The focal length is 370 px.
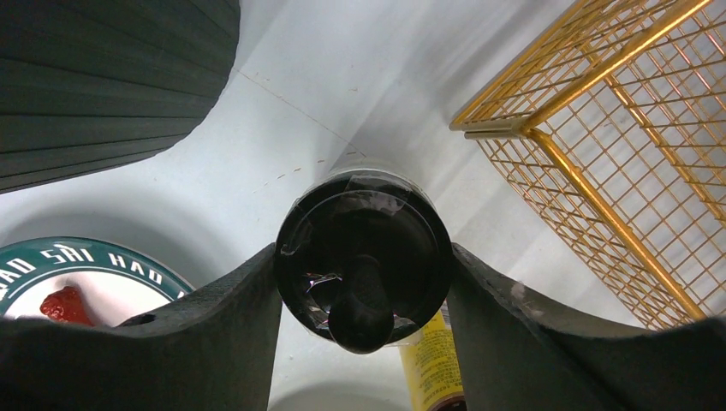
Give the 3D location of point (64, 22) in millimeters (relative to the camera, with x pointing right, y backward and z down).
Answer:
(-75, -91, -46)

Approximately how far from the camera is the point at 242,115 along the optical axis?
0.731 feet

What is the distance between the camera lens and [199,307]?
8.2 centimetres

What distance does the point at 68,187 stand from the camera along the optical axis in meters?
0.230

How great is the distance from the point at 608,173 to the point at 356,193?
185mm

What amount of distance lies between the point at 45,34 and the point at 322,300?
0.336 ft

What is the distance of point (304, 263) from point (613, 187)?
0.205m

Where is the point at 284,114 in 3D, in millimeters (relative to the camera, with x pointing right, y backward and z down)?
(-49, -223, -56)

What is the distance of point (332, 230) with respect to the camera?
0.395ft

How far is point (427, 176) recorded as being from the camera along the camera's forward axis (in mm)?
230

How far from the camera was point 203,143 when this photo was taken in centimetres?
22.6

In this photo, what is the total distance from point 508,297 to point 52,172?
166mm

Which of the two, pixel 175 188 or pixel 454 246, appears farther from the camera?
pixel 175 188

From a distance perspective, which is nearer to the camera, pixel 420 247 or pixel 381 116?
pixel 420 247

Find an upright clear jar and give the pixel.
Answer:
(363, 258)

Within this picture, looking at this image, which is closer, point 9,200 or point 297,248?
point 297,248

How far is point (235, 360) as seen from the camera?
88 millimetres

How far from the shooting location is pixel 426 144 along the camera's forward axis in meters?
0.226
